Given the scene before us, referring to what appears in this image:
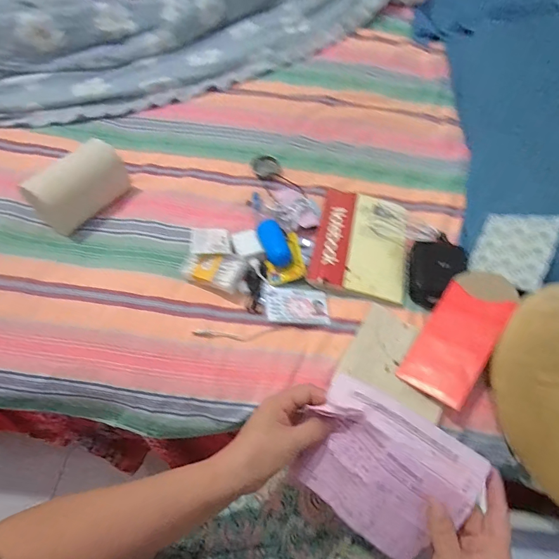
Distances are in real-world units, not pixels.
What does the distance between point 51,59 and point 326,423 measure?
32.12 inches

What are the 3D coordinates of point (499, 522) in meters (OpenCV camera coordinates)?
(0.190, 0.209, 0.296)

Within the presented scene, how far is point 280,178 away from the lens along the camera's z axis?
0.663 meters

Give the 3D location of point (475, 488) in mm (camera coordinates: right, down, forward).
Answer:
(175, 187, 311)

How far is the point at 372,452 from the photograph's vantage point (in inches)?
13.11

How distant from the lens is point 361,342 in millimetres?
493

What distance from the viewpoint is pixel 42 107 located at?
0.727 metres

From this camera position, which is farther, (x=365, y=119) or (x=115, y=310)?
(x=365, y=119)

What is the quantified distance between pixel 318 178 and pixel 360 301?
262mm

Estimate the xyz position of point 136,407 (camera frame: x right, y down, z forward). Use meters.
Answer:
(-0.186, 0.170, 0.492)

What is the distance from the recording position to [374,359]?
484 mm

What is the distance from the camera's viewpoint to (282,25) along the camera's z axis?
849 millimetres

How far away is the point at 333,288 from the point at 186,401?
0.803ft

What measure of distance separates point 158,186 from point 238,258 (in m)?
0.211

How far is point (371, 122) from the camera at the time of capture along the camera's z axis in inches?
30.11

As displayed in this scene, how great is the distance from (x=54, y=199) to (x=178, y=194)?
170 millimetres

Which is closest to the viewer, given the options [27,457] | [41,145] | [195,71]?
[41,145]

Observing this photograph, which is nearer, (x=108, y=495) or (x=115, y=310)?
(x=108, y=495)

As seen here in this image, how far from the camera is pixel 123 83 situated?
0.769 m

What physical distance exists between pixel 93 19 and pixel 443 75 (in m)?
0.713

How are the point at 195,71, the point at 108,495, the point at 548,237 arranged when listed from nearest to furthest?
the point at 108,495, the point at 548,237, the point at 195,71

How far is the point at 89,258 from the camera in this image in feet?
1.881

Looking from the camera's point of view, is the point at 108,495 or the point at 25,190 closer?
the point at 108,495
